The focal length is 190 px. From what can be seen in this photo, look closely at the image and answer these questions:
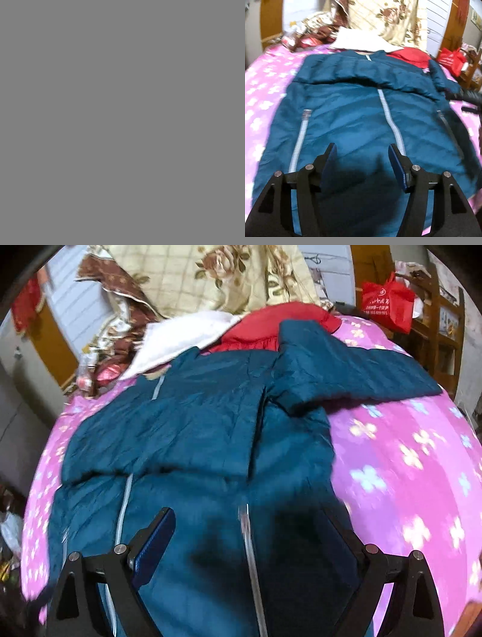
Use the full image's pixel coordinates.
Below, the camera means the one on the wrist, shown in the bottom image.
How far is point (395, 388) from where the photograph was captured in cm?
23.4

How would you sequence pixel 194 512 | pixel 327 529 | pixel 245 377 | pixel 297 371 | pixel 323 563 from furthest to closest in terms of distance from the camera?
pixel 245 377, pixel 297 371, pixel 194 512, pixel 323 563, pixel 327 529

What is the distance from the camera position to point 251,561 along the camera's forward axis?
0.486 feet

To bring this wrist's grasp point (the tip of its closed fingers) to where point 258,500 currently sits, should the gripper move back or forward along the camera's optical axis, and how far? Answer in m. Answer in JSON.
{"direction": "forward", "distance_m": 0.047}

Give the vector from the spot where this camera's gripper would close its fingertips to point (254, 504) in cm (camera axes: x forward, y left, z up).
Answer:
(4.7, -1.0, -0.7)

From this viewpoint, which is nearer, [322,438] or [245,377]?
[322,438]

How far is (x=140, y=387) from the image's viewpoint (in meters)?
0.402

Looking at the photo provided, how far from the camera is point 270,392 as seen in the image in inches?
9.43

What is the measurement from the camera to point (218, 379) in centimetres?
32.2

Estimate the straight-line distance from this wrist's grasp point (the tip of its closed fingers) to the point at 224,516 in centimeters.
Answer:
5.4

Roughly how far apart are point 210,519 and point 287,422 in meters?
0.148

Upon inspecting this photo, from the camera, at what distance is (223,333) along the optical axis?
43.1 cm

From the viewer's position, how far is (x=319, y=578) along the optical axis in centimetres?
12.3

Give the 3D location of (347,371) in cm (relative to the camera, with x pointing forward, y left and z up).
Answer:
(21.5, -15.1, 12.5)

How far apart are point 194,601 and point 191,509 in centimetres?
9.5

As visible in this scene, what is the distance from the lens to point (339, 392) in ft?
0.675

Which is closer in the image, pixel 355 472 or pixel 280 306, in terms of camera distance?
pixel 355 472

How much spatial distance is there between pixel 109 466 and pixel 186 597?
243 mm

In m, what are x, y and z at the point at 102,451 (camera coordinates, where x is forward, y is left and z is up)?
(0.289, 0.276, 0.015)

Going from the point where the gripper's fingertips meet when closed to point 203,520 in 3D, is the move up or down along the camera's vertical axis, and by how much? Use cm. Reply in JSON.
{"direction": "down", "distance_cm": 2.5}

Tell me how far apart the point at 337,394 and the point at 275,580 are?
22.3cm

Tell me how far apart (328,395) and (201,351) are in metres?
0.421

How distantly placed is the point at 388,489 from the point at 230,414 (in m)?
0.234

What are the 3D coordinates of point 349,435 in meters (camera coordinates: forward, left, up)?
(0.225, -0.146, 0.032)

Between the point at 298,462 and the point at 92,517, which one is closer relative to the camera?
the point at 298,462

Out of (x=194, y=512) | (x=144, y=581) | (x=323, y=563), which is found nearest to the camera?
(x=144, y=581)

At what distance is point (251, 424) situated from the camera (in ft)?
0.777
